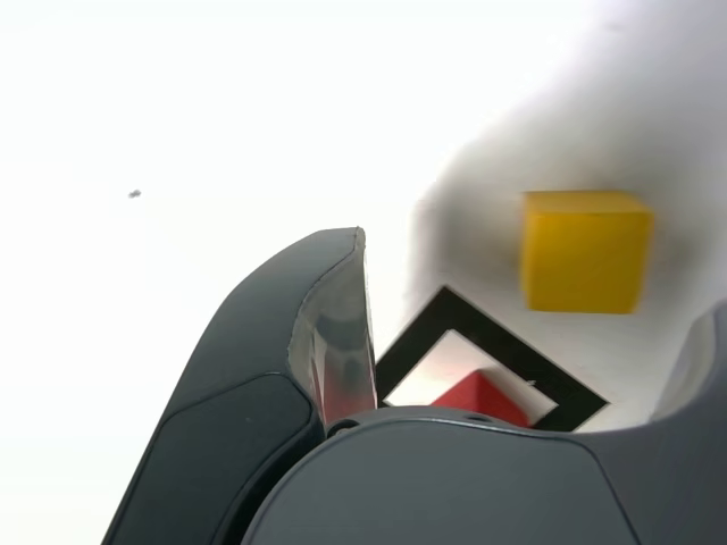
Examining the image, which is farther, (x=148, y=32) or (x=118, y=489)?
(x=118, y=489)

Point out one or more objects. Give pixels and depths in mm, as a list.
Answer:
- red cube (483, 396): 223 mm
- yellow cube (585, 249): 162 mm

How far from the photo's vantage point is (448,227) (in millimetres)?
211

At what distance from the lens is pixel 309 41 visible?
0.194 meters

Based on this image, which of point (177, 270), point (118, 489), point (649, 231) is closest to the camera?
point (649, 231)

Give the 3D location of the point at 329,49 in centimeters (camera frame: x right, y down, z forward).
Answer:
(-1.3, -9.8, 19.3)

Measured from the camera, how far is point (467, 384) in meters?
0.233

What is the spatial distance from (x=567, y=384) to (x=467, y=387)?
0.167ft

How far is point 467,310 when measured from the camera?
0.225m

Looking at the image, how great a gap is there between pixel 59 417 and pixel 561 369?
0.350 metres

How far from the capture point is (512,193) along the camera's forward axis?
199 millimetres

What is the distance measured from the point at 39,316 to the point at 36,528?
0.764ft

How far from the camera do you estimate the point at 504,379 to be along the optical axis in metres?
0.234

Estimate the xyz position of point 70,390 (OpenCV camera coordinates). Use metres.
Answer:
(-0.207, 0.084, 0.315)

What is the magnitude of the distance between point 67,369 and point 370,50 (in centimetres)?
29.1

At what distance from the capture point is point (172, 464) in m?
0.064

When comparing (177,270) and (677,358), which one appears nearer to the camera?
(677,358)

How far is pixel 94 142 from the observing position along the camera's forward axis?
0.777 ft
